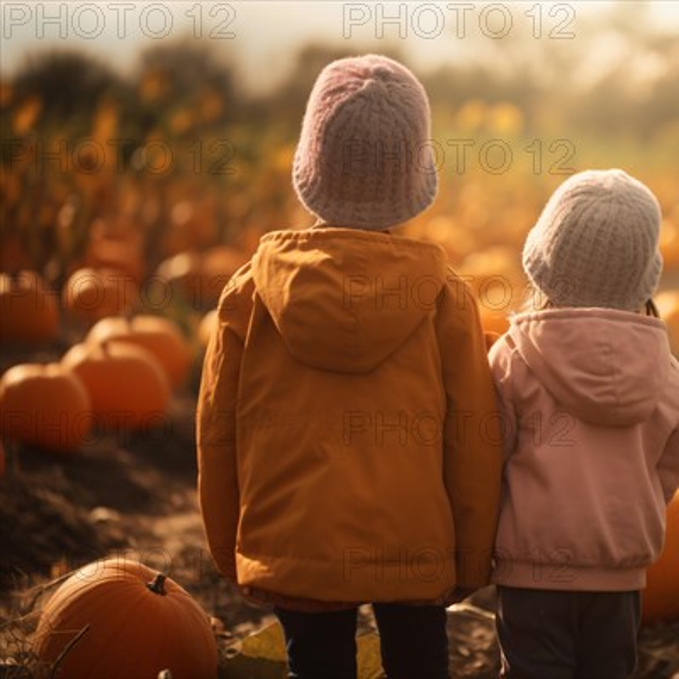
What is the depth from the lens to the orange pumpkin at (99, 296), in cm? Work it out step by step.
Edge pixels: (63, 296), (135, 296)
Actual size parallel to the image plane ≈ 36.9 cm
Size in the image = 135 - 63 = 72 px
Focal length ≈ 1270 px
Distance = focal length · actual size / size in the image = 1270 · 36.9 / 72 = 650.9 cm
